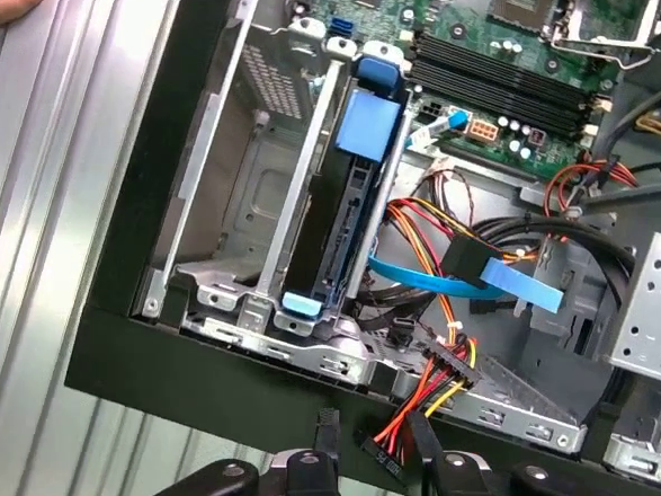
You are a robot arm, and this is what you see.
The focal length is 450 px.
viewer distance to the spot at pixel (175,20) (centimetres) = 17.7
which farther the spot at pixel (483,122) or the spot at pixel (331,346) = spot at pixel (483,122)
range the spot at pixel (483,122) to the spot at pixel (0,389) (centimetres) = 42.9
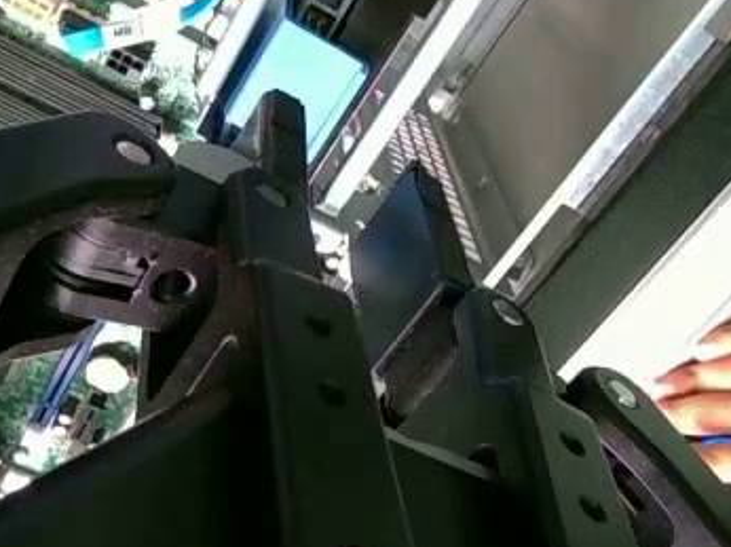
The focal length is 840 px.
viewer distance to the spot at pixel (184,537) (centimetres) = 6.9
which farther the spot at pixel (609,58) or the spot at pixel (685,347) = spot at pixel (685,347)
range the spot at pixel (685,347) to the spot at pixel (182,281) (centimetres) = 36.7
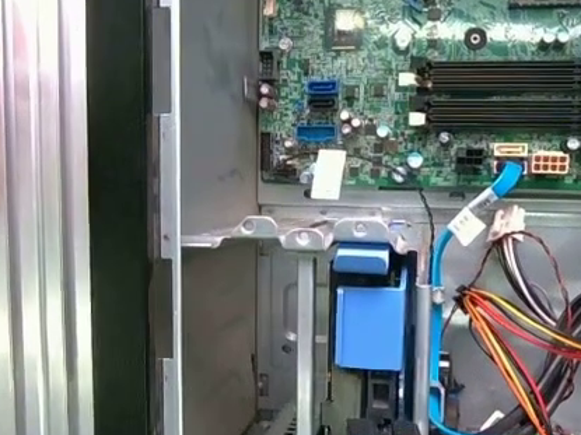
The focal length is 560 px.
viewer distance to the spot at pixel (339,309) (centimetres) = 17.2
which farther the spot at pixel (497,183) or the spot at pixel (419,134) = spot at pixel (419,134)
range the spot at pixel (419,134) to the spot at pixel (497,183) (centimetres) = 6.7
